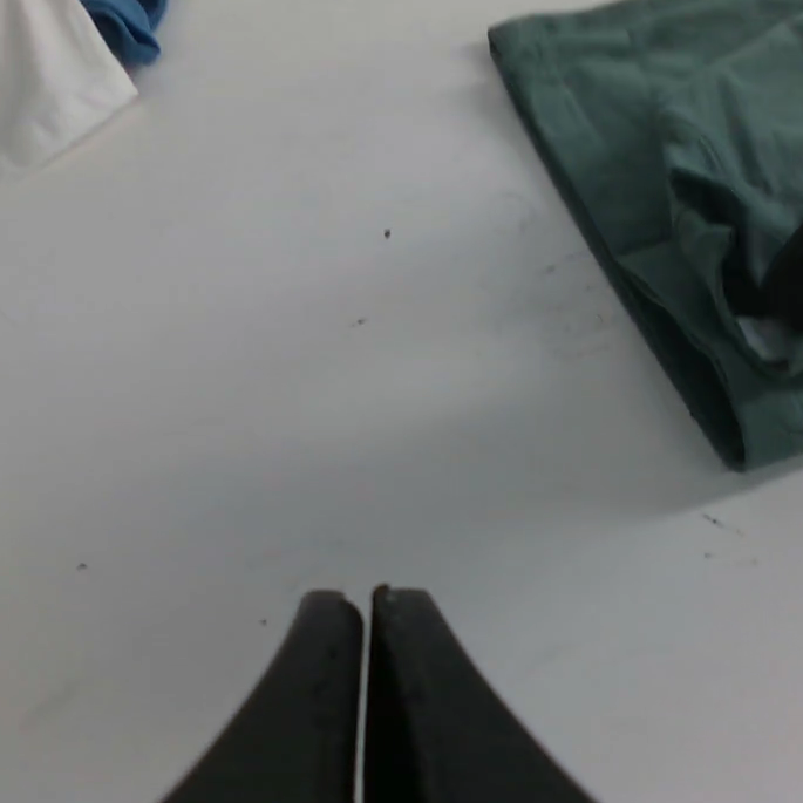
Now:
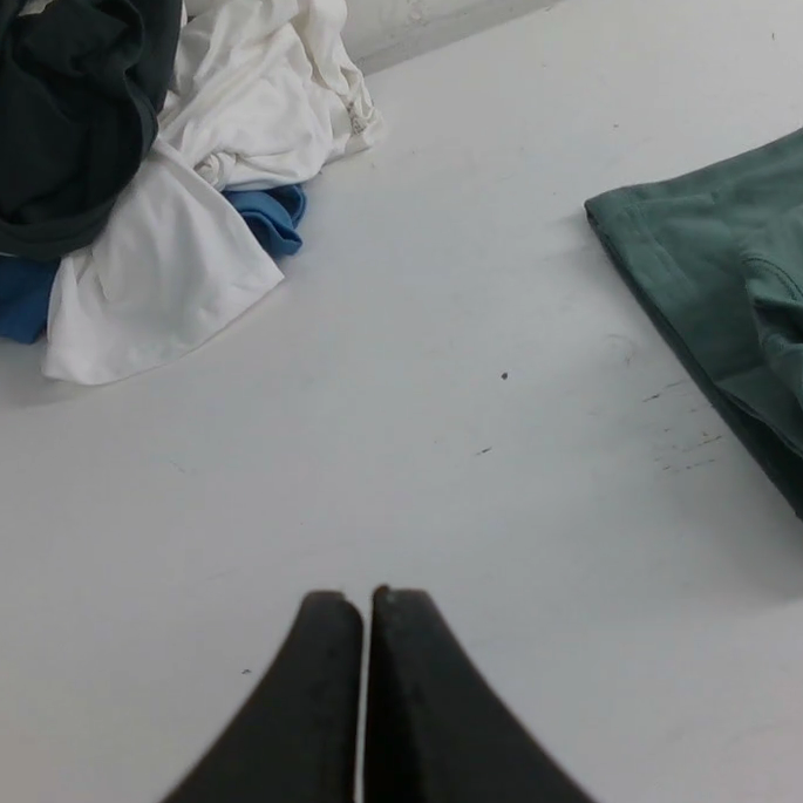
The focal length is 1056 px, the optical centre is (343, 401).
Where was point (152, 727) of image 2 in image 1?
out of view
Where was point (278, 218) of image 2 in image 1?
[132, 17]
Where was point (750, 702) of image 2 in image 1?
[627, 620]
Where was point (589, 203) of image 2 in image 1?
[492, 30]
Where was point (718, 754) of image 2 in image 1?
[589, 675]
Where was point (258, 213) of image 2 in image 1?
[108, 9]
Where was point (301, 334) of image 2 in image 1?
[157, 164]
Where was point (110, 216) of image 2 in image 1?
out of view
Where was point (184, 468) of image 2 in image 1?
[14, 318]
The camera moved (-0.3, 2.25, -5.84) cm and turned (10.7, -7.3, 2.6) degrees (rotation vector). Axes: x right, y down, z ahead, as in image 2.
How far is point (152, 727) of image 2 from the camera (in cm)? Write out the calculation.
In image 1: out of view, so can't triangulate
Depth by eye ~ 42.8 cm
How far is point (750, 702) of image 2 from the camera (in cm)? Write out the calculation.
In image 1: (627, 620)
Lens distortion: small
Corrected for the turn = (627, 620) rotated by (-10.7, 7.3, -2.6) degrees = (815, 834)
Disparity in y = 834 - 702 = 132 px
Pixels from centre = 834 - 401 = 433 px
Depth = (focal length * move down - pixels from centre * move ahead) / disparity = (1056 * 2.25 - 433 * (-5.84)) / 132 = (2376 - (-2528.72)) / 132 = 4904.72 / 132 = 37.2 cm
